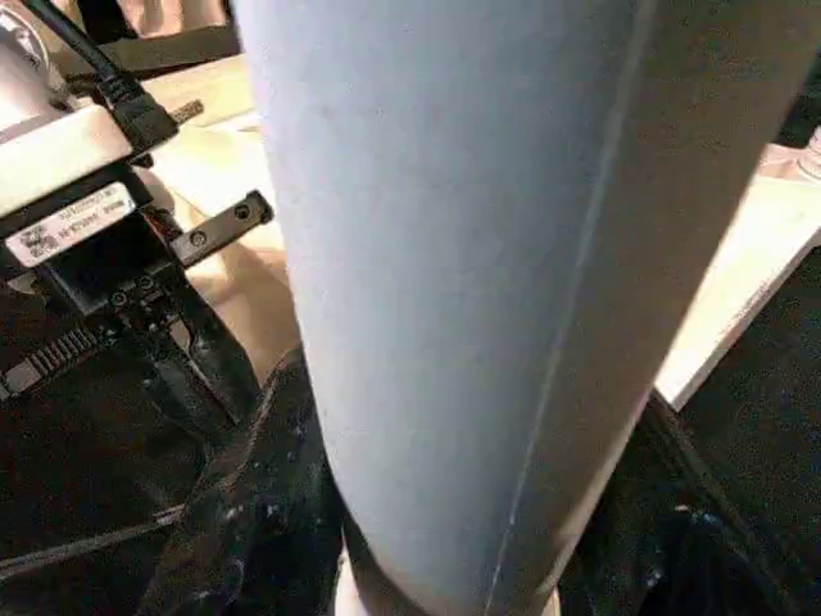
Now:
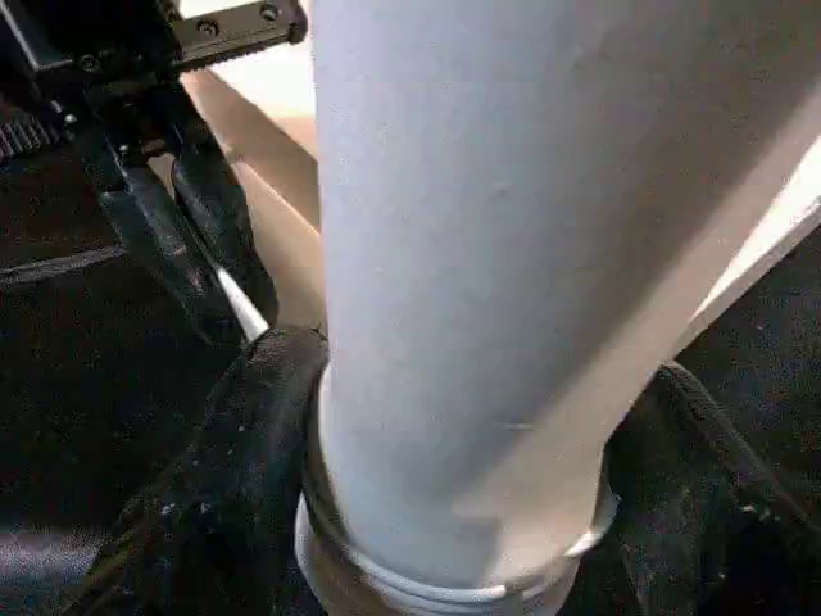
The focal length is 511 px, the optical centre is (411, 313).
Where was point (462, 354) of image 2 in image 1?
out of view
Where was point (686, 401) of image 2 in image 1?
on the gripper
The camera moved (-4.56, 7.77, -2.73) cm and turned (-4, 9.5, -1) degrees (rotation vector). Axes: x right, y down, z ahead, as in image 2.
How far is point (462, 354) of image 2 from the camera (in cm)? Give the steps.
Match in image 1: out of view, so can't triangulate
Depth ≈ 5.4 cm
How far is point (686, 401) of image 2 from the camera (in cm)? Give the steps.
Match in image 1: it moves with the camera, so can't triangulate
Depth ≈ 7.5 cm
